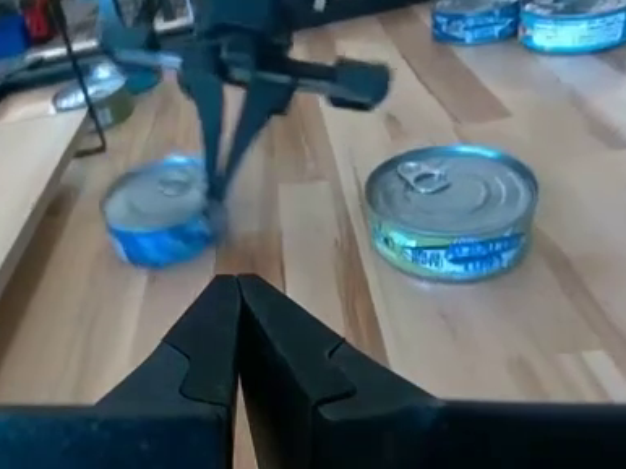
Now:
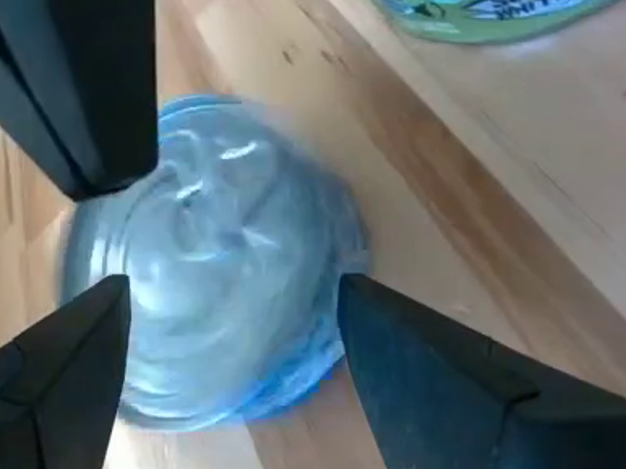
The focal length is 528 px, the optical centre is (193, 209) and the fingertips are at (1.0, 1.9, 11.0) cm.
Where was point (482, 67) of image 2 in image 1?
[398, 281]
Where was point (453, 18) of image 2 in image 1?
[396, 251]
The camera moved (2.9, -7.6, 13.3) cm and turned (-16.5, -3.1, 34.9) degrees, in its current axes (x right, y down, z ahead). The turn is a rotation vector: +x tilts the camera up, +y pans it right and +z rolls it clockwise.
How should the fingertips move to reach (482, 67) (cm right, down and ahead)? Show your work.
Same point in image 1: (398, 281)
Lens distortion: small
Without the rotation = (398, 281) rotated by (16.5, 3.1, -34.9) degrees = (396, -11)
Disparity in x = 396 - 482 = -86 px
Pixels from centre = 396 - 193 = 203 px
Depth = (focal length × move right - pixels from centre × move ahead) / disparity = (528 × 2.9 - 203 × 13.3) / (-86) = (1531.2 - 2699.9) / (-86) = -1168.7 / (-86) = 13.6 cm
Right of the camera = (x - centre x) × depth / focal length = (482 - 193) × 13.6 / 528 = 7.4 cm
Down from the camera = (y - centre y) × depth / focal length = (67 - 209) × 13.6 / 528 = -3.7 cm
Offset = (right, down, depth) - fingertips = (7.4, -3.7, 13.6) - (1.0, 1.9, 11.0) = (6.4, -5.6, 2.6) cm
If I closed now, would that point be between the fingertips? no
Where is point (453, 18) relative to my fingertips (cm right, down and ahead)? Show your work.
Same point in image 1: (396, 251)
Lens distortion: small
Without the rotation = (396, 251) rotated by (16.5, 3.1, -34.9) degrees = (379, -38)
Disparity in x = 379 - 453 = -74 px
Pixels from centre = 379 - 193 = 186 px
Depth = (focal length × move right - pixels from centre × move ahead) / disparity = (528 × 2.9 - 186 × 13.3) / (-74) = (1531.2 - 2473.8) / (-74) = -942.6 / (-74) = 12.7 cm
Right of the camera = (x - centre x) × depth / focal length = (453 - 193) × 12.7 / 528 = 6.3 cm
Down from the camera = (y - centre y) × depth / focal length = (18 - 209) × 12.7 / 528 = -4.6 cm
Offset = (right, down, depth) - fingertips = (6.3, -4.6, 12.7) - (1.0, 1.9, 11.0) = (5.3, -6.5, 1.7) cm
If I closed now, would that point be between the fingertips? no
